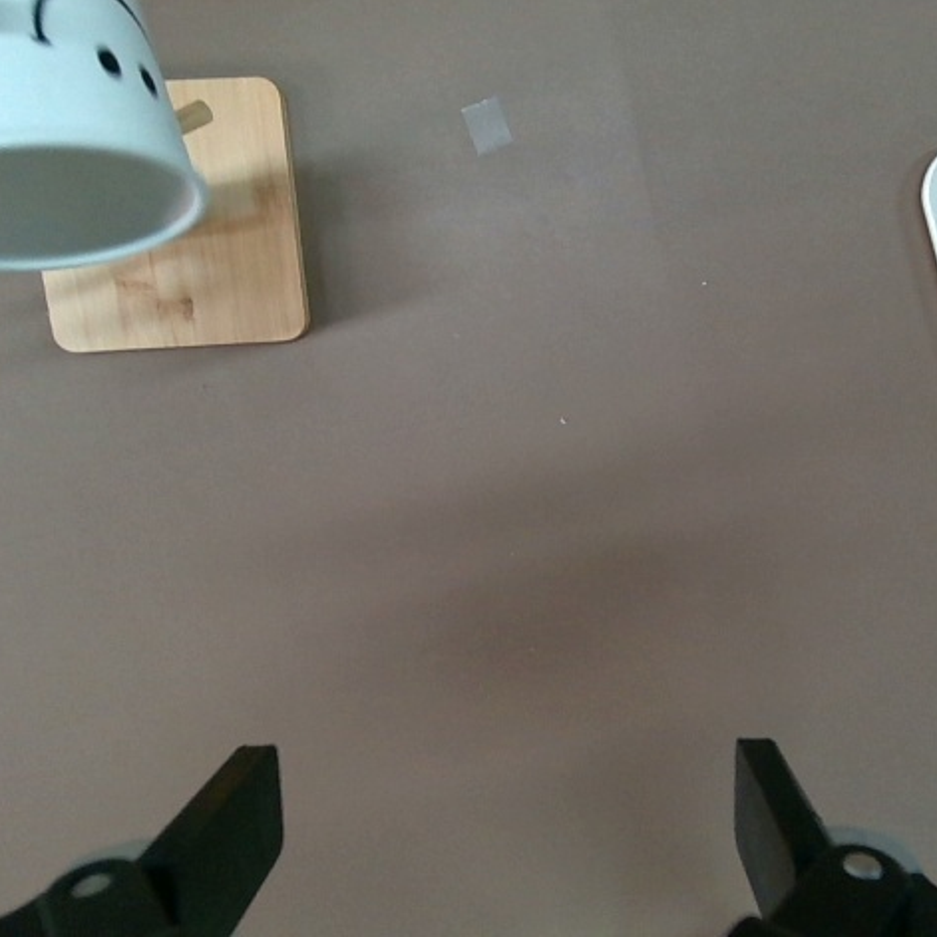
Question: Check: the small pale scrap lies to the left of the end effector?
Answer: yes

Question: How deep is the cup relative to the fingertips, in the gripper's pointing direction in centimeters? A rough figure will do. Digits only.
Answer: 10

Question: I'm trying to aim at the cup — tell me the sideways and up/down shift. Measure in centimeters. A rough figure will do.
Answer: left: 14 / up: 15

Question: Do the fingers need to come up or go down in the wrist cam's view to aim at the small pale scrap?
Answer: up

